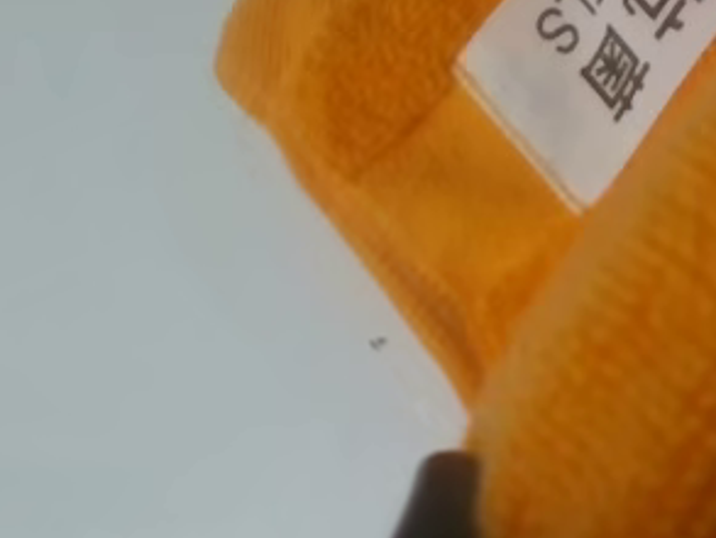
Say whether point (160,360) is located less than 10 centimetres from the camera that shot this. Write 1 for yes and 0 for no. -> 0
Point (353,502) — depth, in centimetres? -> 23
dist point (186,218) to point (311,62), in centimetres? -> 4
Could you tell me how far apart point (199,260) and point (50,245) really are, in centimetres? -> 3
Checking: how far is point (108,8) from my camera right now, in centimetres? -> 26
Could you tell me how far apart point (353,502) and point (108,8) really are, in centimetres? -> 10
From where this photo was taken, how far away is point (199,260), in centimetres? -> 25
